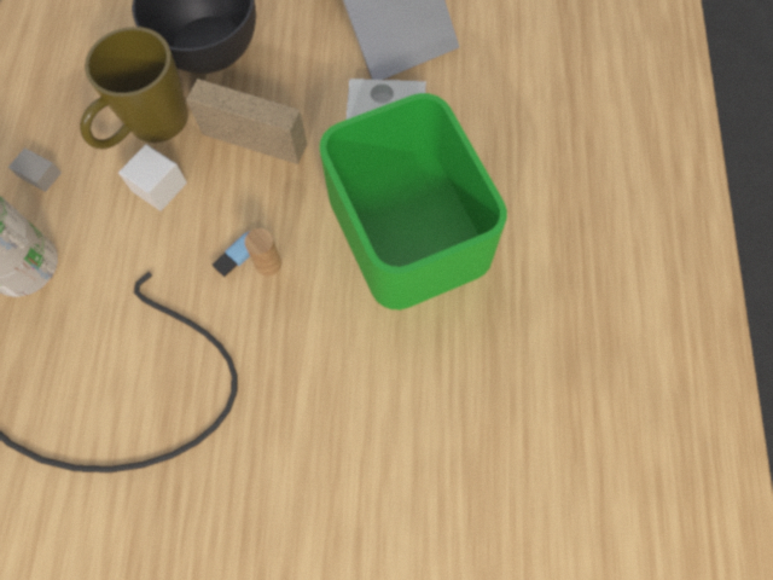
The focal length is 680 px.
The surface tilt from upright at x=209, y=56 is 4 degrees.
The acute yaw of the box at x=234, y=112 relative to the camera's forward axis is 69 degrees.
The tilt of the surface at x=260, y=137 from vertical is 0 degrees.
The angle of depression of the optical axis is 69 degrees.
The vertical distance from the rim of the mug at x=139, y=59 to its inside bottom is 0.08 m.
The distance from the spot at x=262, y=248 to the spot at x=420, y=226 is 0.16 m.
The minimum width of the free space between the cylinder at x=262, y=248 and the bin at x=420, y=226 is 0.07 m.
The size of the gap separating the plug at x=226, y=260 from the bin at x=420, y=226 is 0.08 m.
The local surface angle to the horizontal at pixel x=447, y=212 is 0 degrees.
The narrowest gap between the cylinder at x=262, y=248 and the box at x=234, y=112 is 0.10 m.
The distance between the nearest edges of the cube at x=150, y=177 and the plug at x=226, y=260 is 0.08 m.
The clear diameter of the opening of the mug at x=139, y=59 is 0.07 m.
